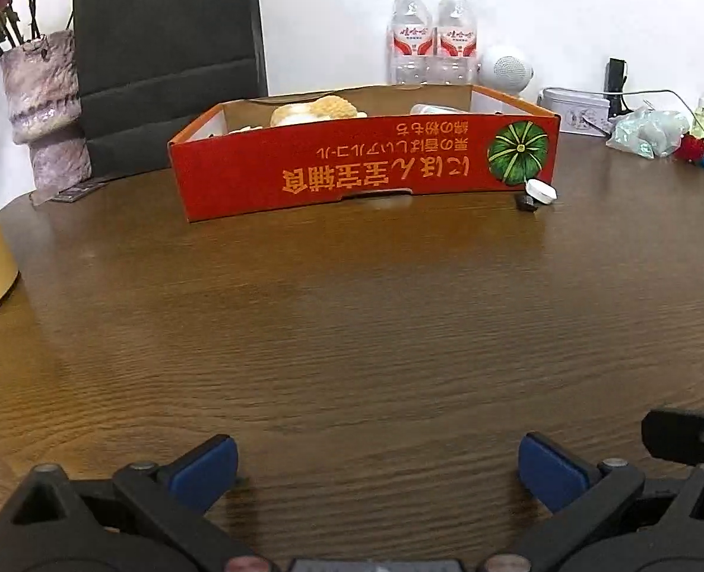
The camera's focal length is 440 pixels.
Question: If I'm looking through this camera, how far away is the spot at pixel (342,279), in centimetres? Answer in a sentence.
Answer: The spot at pixel (342,279) has a depth from the camera of 25.7 centimetres.

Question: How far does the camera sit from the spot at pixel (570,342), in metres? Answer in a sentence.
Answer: The spot at pixel (570,342) lies at roughly 0.195 metres from the camera.

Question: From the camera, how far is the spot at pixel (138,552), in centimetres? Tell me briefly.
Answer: The depth of the spot at pixel (138,552) is 5.5 centimetres.

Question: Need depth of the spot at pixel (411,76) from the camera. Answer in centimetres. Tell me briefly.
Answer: The spot at pixel (411,76) sits 57.4 centimetres from the camera.

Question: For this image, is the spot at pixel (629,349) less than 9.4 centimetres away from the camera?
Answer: No

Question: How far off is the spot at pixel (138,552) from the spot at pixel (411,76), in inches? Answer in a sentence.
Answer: The segment joining the spot at pixel (411,76) and the spot at pixel (138,552) has a length of 24.8 inches.

